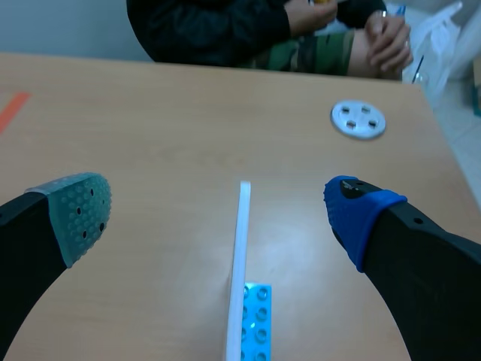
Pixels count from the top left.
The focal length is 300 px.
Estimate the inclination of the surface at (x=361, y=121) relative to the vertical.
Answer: ~84°.
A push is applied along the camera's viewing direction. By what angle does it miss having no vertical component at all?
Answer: ~55°.
